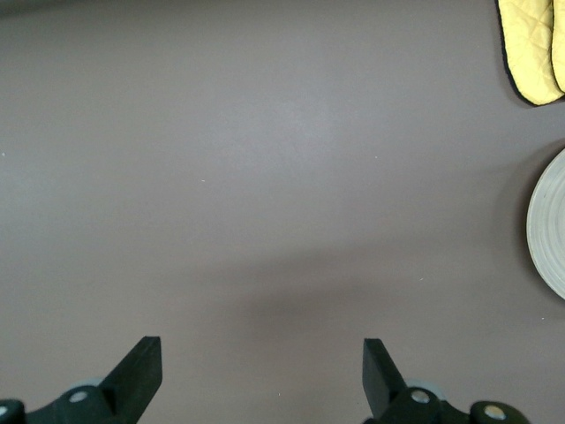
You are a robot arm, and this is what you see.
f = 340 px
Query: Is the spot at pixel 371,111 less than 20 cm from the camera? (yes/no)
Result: no
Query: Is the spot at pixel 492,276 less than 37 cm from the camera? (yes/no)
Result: no
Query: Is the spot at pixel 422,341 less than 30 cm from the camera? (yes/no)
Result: no
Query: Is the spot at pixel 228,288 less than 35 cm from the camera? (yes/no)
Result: no
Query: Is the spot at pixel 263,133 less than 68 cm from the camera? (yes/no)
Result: yes
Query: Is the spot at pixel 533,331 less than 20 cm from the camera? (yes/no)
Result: no
